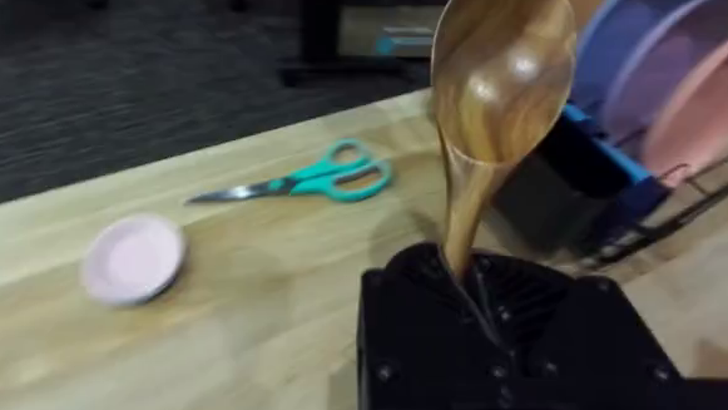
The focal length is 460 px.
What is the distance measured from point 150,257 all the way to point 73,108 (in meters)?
1.485

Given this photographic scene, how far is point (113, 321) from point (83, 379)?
0.158 feet

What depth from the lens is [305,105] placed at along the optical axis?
66.35 inches

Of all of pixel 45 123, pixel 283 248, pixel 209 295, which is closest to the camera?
pixel 209 295

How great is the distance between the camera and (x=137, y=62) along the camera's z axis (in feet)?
5.718

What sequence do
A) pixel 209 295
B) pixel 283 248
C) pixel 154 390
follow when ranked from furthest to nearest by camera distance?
1. pixel 283 248
2. pixel 209 295
3. pixel 154 390

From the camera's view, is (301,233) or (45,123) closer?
(301,233)

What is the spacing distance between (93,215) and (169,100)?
1.347m

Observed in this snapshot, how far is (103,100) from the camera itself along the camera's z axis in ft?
5.305

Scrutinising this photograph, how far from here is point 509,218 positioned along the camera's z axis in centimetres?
42.6

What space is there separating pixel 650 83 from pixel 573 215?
0.687 feet

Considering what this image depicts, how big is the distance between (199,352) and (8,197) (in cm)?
136.1

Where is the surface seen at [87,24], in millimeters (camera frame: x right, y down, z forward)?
(-1119, -728, 1830)

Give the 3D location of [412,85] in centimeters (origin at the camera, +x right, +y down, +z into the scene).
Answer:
(19.0, -46.4, 179.8)

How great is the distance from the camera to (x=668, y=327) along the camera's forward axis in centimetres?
42.8

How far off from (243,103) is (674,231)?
4.792ft

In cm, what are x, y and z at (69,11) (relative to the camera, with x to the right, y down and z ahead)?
(-120.6, -79.0, 185.4)

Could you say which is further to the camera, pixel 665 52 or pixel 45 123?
pixel 45 123

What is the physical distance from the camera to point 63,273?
39.7cm

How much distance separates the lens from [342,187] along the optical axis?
0.478 metres

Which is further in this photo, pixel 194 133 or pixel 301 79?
pixel 301 79

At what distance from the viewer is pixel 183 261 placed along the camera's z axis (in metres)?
0.413

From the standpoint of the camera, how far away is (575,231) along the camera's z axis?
39.0 cm
